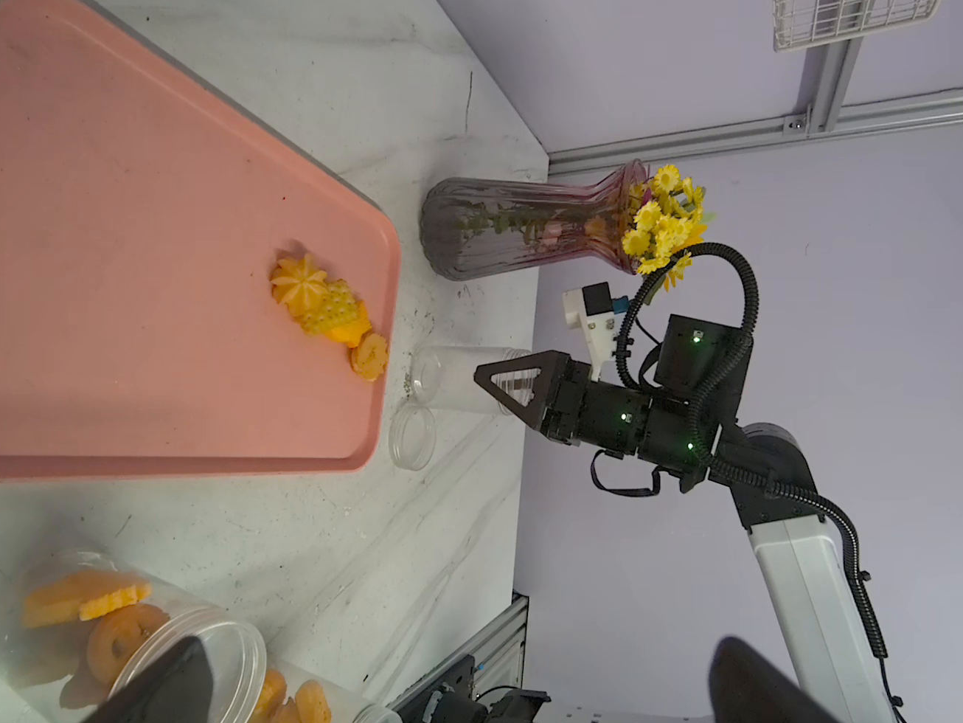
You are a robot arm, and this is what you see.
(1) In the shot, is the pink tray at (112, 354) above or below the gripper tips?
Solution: The pink tray at (112, 354) appears above the gripper tips in the shot.
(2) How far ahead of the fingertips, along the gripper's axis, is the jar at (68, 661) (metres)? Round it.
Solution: About 0.08 m, forward only.
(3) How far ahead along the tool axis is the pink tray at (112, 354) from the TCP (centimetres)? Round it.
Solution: 19 cm ahead.
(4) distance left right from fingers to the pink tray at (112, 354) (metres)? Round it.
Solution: Something like 0.20 m to the left.
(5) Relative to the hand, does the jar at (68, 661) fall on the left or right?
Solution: left
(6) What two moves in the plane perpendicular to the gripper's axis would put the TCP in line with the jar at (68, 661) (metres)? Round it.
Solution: You'd move 0.17 m to the left and 0.11 m down.
